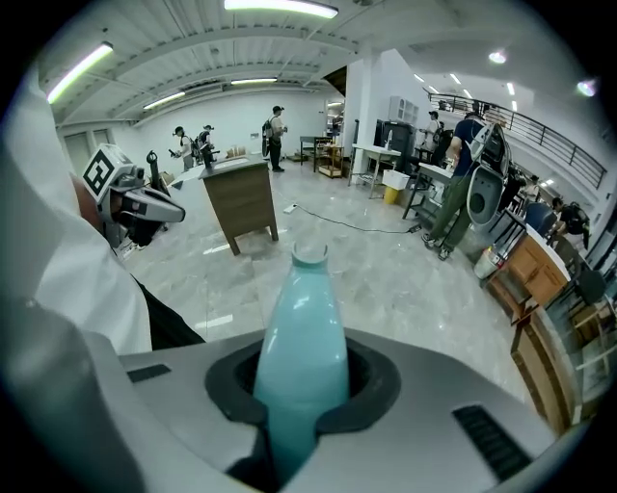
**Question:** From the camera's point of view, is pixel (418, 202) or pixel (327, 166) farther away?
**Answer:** pixel (327, 166)

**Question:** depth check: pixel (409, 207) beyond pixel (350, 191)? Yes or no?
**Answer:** no

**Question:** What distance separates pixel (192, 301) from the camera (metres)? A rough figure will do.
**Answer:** 0.9 m

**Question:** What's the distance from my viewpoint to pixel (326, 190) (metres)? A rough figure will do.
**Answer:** 2.4 m

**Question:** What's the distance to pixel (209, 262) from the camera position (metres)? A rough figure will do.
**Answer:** 1.2 m

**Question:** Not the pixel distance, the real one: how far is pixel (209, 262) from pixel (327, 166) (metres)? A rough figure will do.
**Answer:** 3.3 m

